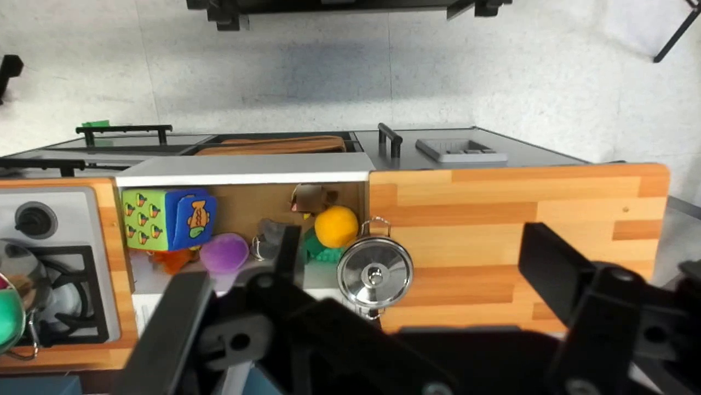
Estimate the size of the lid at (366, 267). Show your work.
Actual size ≈ 9.3 cm
Edge pixels: (344, 252), (405, 293)
Size in pixels = √((405 - 344)² + (293 - 252)²) = 73 px
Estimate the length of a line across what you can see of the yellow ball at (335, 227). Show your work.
Actual size ≈ 6.5 cm
Edge pixels: (318, 239), (354, 215)
Size in pixels = √((354 - 318)² + (239 - 215)²) = 43 px
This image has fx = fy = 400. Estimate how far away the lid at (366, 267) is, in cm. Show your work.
Depth = focal length · actual size / size in pixels = 400 · 9.3 / 73 = 51.0 cm
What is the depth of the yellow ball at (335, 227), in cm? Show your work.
Depth = focal length · actual size / size in pixels = 400 · 6.5 / 43 = 60.5 cm
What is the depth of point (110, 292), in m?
0.54
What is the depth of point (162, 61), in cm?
100.4
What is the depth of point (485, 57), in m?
1.02
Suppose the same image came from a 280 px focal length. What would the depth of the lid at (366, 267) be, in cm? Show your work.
Depth = focal length · actual size / size in pixels = 280 · 9.3 / 73 = 35.7 cm
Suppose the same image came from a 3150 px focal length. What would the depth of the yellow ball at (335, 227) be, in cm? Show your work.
Depth = focal length · actual size / size in pixels = 3150 · 6.5 / 43 = 476.2 cm
